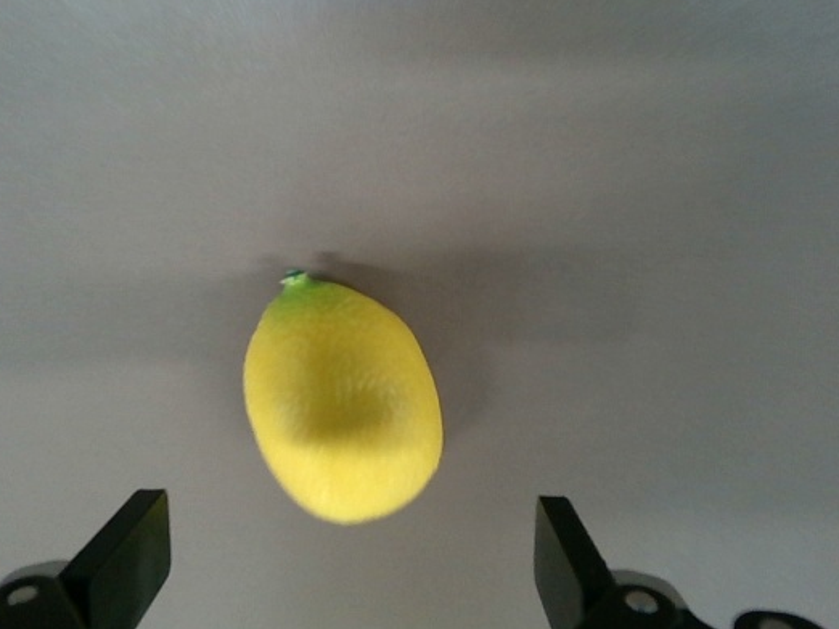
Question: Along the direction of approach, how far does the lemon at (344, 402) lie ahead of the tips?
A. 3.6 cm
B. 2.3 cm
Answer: A

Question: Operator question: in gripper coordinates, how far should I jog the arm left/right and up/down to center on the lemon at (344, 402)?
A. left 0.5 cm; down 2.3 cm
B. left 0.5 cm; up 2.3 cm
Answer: B

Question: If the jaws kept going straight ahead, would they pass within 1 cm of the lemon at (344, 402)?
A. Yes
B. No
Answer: B

